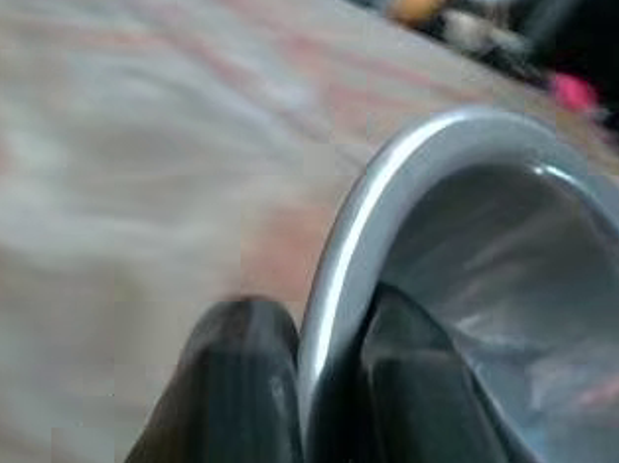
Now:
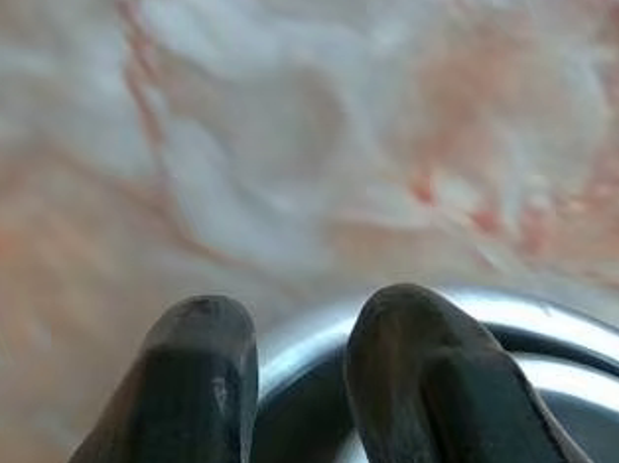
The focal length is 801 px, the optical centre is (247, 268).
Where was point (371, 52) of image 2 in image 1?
[180, 247]
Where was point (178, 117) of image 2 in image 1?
out of view
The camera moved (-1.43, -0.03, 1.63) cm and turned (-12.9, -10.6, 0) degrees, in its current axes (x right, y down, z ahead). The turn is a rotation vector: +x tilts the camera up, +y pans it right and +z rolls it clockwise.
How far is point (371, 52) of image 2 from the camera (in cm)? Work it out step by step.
Same point in image 1: (180, 247)
Lens distortion: small
Corrected for the turn = (180, 247) rotated by (12.9, 10.6, 0) degrees = (330, 62)
Parallax in x = 330 - 371 = -41 px
Pixels from centre = 330 - 247 = 83 px
Depth = (focal length * move right - pixels from centre * move ahead) / parallax = (801 * (-1.43) - 83 * 1.63) / (-41) = (-1145.43 - 135.29) / (-41) = -1280.72 / (-41) = 31.2 cm
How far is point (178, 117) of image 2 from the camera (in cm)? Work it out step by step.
Same point in image 1: out of view, so can't triangulate
Estimated depth ≈ 25.0 cm
